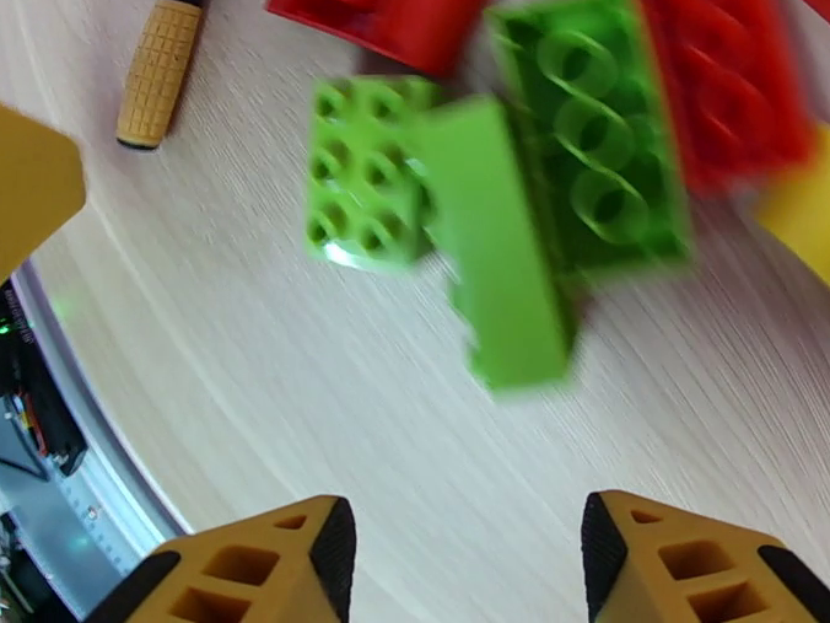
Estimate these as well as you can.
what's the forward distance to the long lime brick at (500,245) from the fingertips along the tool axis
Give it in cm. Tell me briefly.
The long lime brick at (500,245): 3.9 cm.
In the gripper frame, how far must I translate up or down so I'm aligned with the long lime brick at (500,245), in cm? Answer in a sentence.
You need 3.9 cm up.
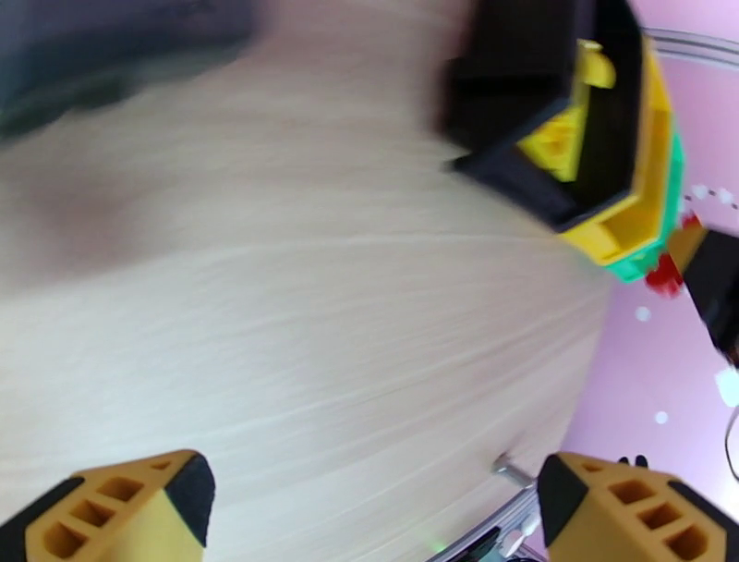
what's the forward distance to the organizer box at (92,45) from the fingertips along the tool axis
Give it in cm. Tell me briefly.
The organizer box at (92,45): 5.7 cm.
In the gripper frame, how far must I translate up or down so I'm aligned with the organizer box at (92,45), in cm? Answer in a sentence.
You need 12.2 cm up.
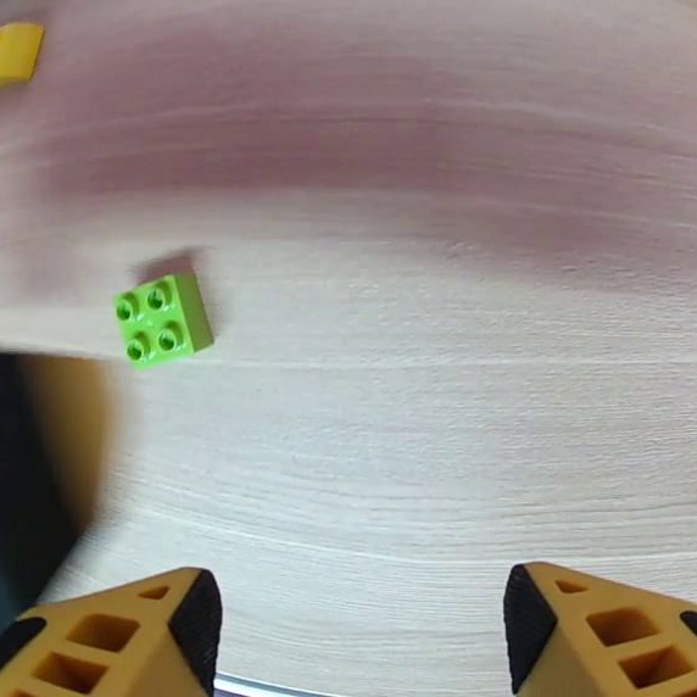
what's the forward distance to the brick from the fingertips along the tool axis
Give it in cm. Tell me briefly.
The brick: 11.5 cm.
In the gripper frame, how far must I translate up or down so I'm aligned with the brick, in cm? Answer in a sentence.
You need 0.5 cm up.
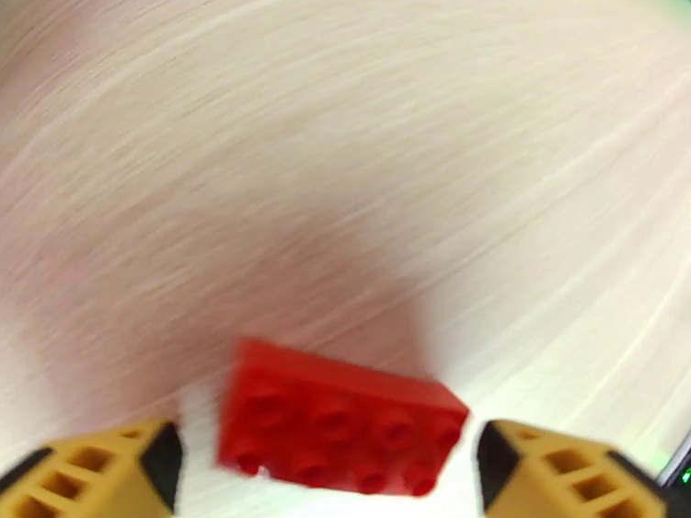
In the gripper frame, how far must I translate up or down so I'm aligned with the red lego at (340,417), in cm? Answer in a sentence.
You need 1.5 cm up.
